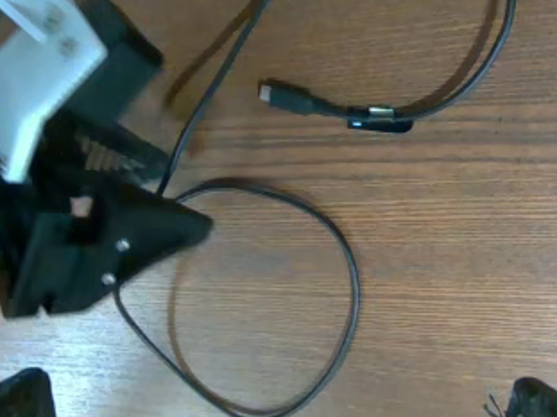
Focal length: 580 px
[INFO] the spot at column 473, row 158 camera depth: 291 mm
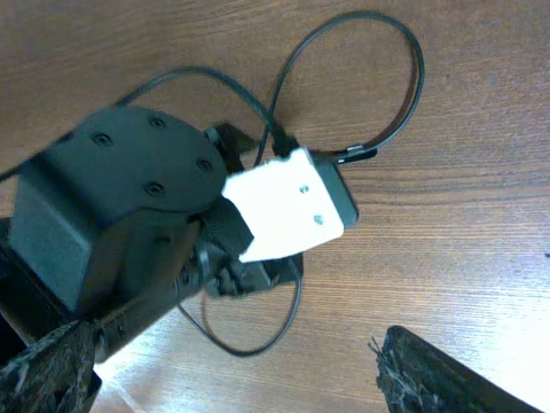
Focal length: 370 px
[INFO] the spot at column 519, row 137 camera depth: 287 mm
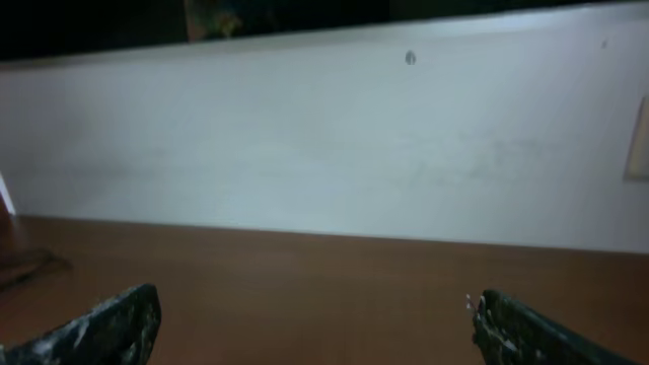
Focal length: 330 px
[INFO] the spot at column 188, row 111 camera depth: 676 mm
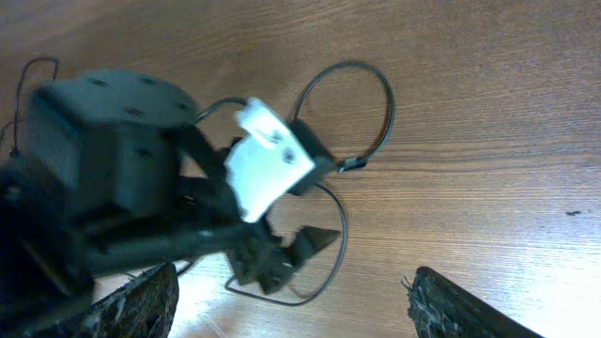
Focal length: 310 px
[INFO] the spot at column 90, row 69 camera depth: 495 mm
